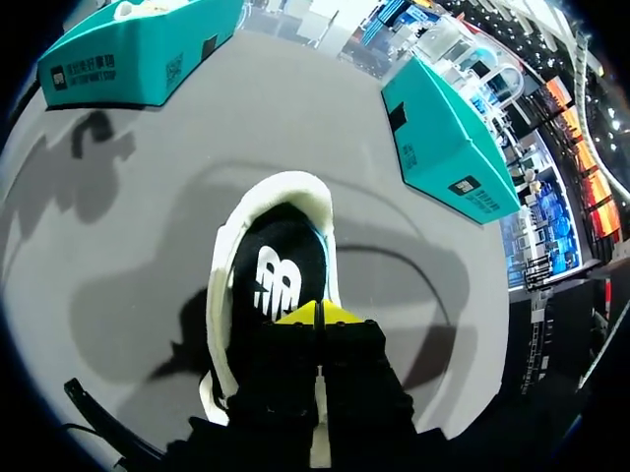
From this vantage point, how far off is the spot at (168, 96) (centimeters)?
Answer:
19.4 cm
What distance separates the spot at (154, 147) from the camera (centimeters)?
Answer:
17.3 cm
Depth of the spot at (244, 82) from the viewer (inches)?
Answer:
10.2 in
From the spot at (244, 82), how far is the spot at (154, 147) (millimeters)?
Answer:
179 mm
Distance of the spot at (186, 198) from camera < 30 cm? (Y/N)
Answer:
Y
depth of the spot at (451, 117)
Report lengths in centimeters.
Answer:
24.1 cm
